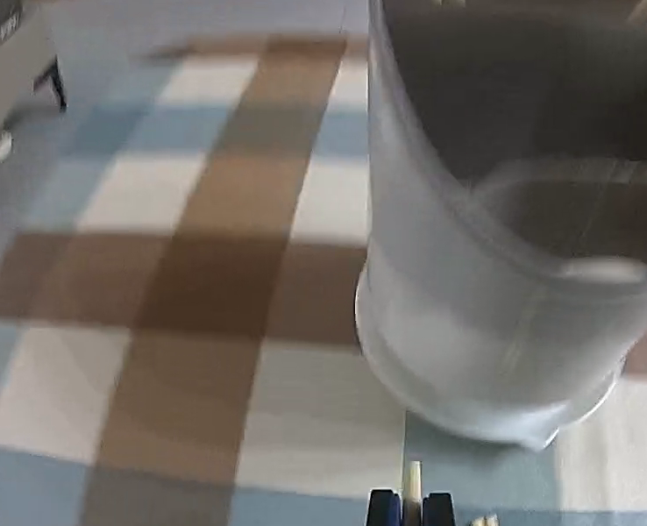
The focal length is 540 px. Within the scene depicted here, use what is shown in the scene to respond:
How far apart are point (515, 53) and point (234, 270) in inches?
6.68

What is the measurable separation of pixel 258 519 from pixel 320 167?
0.203 meters

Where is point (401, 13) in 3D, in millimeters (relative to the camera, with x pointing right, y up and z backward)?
(19, 72, -143)

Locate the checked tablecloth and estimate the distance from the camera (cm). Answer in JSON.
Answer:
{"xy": [76, 483], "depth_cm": 19.6}

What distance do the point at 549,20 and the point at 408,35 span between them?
0.043m

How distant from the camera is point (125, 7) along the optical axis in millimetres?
1448

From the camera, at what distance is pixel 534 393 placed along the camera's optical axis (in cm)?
17.4

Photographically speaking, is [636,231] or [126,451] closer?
[636,231]

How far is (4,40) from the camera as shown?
787 mm

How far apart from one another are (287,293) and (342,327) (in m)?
0.033

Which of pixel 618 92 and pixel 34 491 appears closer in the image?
pixel 618 92

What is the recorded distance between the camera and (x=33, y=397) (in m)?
0.224

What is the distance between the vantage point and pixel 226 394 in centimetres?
22.2

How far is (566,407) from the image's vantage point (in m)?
0.190

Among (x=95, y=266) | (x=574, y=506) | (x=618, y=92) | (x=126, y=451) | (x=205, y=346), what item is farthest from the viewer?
(x=95, y=266)

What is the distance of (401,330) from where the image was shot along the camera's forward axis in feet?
0.622

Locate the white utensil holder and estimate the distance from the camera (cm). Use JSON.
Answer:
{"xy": [497, 325], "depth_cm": 15.2}

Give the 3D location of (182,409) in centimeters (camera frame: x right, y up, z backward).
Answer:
(-6.1, -5.9, -21.8)

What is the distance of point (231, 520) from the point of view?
18.6 cm
